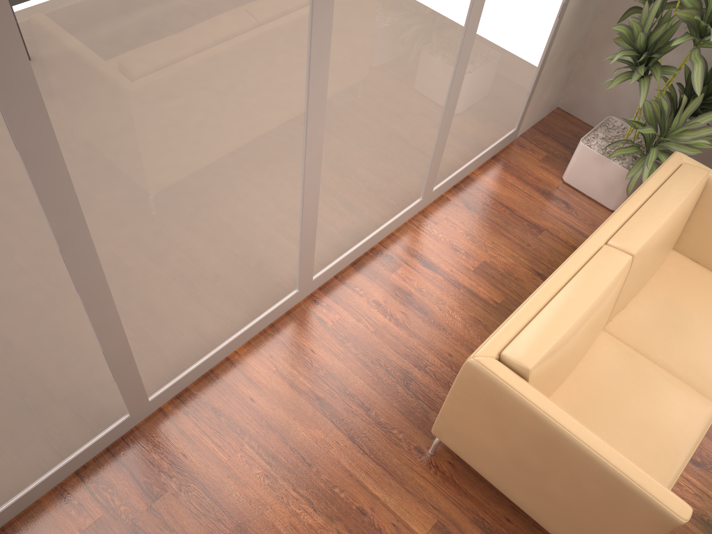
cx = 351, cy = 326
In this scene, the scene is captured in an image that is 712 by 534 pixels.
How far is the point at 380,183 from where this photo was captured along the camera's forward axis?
3.11 meters

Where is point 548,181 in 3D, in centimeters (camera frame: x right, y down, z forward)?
(130, -95, 404)

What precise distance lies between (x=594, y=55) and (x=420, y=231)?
1.84m

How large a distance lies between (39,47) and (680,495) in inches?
119

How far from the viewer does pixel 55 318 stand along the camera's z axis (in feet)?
6.45

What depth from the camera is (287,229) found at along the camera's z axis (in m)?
2.70

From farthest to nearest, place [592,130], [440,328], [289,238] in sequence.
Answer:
[592,130]
[440,328]
[289,238]

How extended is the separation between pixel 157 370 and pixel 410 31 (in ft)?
5.72

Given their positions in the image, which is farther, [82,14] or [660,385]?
[660,385]

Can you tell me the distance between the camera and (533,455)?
2257 millimetres

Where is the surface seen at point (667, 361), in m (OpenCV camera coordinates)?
(1.43, 0.16, 2.77)

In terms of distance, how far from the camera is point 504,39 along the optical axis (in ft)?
10.4

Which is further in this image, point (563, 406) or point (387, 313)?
point (387, 313)

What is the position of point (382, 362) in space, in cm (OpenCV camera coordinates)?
(16, 18, 309)

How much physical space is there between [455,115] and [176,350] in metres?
1.91

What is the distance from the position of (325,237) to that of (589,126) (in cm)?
255

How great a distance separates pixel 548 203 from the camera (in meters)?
3.92

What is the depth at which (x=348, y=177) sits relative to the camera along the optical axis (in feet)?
9.26

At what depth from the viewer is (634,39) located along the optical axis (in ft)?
10.4

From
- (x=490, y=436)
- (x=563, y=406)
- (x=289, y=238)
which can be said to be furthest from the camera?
(x=289, y=238)

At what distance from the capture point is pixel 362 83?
2443 millimetres

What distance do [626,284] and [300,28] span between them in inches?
67.2

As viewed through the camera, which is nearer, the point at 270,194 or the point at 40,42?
the point at 40,42
